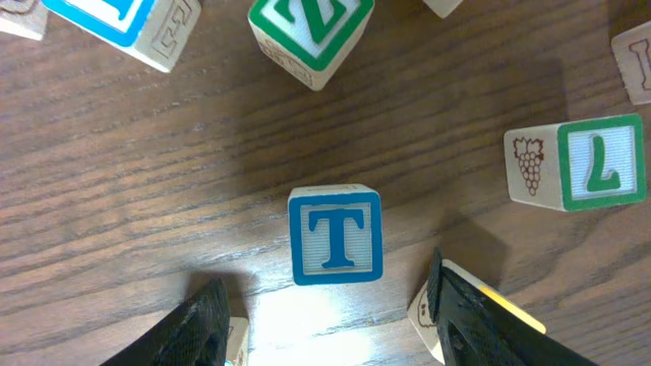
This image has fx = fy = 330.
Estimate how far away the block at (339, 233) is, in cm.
10.4
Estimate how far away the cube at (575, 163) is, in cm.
11.0
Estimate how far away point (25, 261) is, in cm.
13.2
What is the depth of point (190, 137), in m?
0.13
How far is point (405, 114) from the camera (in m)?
0.14
